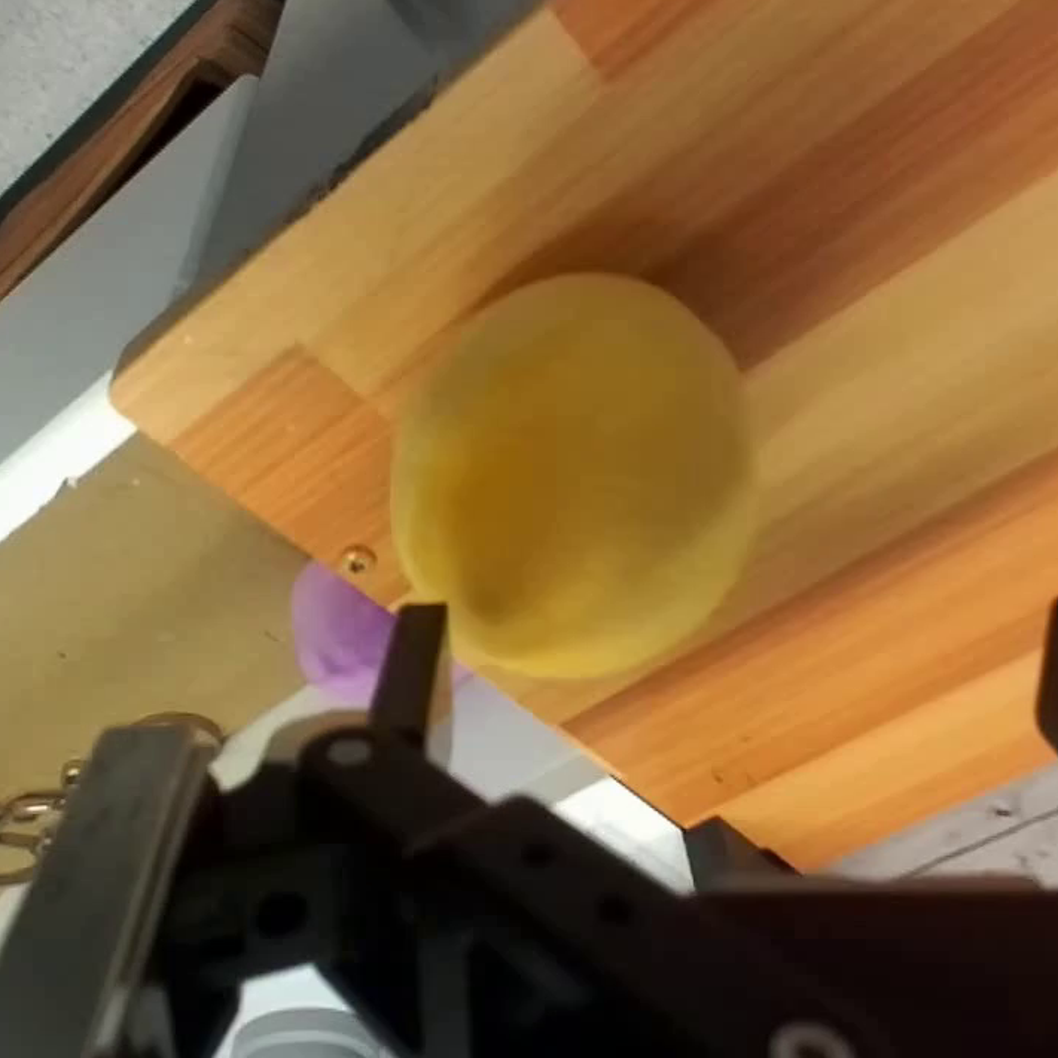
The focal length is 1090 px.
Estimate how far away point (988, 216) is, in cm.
18.9
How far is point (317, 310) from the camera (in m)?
0.194
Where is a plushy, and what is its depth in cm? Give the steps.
Location: (572, 478)
Endpoints: (562, 276), (582, 682)
Span in pixels = sqrt((582 - 562)^2 + (682 - 276)^2) = 406 px
True span: about 6.6 cm
Distance = focal length * true span / span in pixels = 1090 * 6.6 / 406 = 17.7 cm
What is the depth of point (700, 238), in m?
0.189
